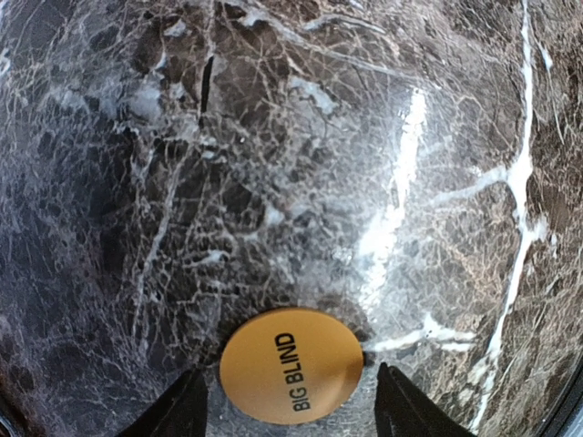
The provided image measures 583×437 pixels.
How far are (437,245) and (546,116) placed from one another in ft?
0.25

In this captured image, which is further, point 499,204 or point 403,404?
point 499,204

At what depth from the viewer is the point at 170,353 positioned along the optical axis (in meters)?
0.10

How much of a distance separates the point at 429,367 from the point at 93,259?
5.06 inches

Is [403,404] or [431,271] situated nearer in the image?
[403,404]

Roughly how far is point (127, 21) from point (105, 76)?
0.02 meters

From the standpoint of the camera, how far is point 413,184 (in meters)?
0.09

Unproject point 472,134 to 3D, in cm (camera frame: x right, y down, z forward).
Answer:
(6.5, -2.9, 9.1)

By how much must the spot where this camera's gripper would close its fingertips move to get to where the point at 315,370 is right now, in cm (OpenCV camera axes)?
(0.8, -0.4, 0.4)

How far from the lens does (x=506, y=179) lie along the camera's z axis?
95 millimetres

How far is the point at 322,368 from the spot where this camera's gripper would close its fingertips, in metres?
0.01

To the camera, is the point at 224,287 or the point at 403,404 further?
the point at 224,287

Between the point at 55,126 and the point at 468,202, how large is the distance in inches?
5.57

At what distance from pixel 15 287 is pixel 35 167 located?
0.05m

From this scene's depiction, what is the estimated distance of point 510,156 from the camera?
0.307 feet

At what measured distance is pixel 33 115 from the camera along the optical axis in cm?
7.9

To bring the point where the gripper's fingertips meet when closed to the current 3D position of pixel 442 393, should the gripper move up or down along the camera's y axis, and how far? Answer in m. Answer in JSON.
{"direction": "down", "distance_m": 0.021}

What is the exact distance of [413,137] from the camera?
90 mm

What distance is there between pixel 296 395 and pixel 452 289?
0.219 ft

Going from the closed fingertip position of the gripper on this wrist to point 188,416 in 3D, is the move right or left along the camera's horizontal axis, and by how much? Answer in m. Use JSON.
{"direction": "left", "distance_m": 0.030}

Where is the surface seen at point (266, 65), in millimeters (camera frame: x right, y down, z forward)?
(-5, -45, 84)

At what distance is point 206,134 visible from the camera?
86 mm

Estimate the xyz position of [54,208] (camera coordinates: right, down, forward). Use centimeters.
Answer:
(-7.6, -0.4, 8.5)

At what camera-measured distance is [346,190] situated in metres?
0.09

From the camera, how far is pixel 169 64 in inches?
3.20
